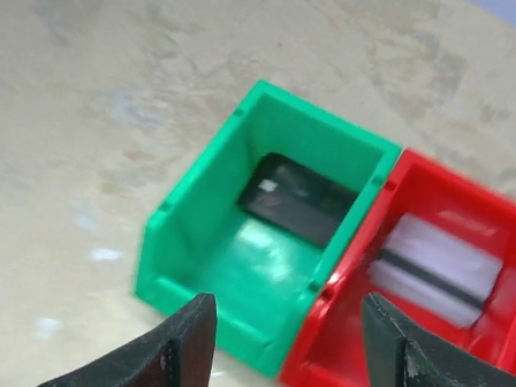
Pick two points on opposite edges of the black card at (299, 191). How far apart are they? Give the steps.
Actual size ≈ 5.7 cm
Opposite edges: (282, 227), (311, 169)
Size in the image = √((311 − 282)² + (227 − 169)²) = 65 px
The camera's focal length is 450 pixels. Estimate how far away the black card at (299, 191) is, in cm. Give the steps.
Depth = focal length × actual size ÷ size in the image = 450 × 5.7 ÷ 65 = 39.5 cm
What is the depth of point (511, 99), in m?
0.43
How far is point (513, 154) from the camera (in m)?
0.41
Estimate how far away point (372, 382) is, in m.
0.13
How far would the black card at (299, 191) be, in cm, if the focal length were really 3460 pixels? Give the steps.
Depth = focal length × actual size ÷ size in the image = 3460 × 5.7 ÷ 65 = 303.4 cm
